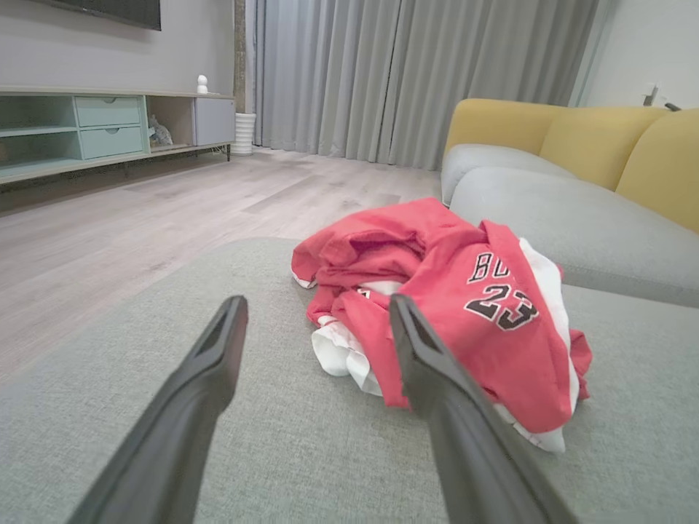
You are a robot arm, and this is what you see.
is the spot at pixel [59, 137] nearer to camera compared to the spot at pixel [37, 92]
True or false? false
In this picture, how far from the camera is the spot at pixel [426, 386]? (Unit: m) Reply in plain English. Its depth is about 0.08 m.
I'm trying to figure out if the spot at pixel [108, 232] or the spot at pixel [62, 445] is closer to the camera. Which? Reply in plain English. The spot at pixel [62, 445] is closer to the camera.
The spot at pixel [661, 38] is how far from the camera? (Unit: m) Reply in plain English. Around 1.96 m.
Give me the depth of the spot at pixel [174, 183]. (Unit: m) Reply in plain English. 2.08 m.
